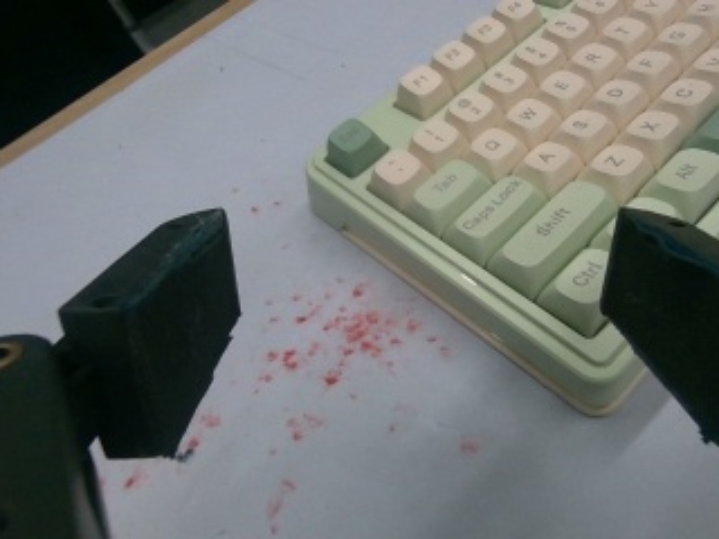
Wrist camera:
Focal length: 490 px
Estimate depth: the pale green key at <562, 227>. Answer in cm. Estimated at 14.1 cm.
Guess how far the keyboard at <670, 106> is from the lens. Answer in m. It's about 0.159 m away.
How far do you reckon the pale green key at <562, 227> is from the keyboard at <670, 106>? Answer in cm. Estimated: 6.2 cm.
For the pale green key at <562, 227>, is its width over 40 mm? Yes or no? No
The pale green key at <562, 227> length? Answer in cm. Around 4.0 cm, longest side.
